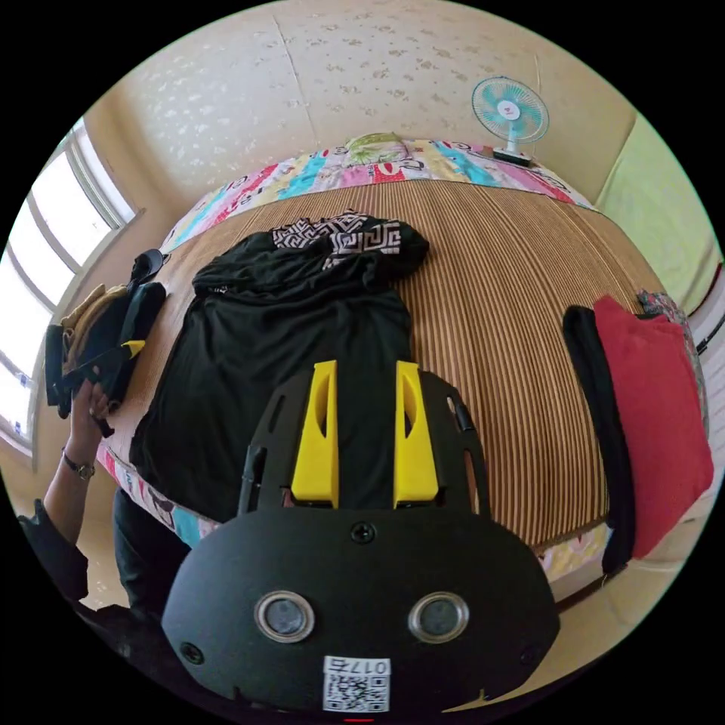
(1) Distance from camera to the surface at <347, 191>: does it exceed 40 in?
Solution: Nope
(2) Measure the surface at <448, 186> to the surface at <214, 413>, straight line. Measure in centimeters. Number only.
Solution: 80.8
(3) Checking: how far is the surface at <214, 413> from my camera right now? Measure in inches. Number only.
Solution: 10.3
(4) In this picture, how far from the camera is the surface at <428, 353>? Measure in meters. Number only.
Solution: 0.258
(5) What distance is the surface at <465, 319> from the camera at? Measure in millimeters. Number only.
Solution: 266
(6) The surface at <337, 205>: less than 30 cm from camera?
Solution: Nope
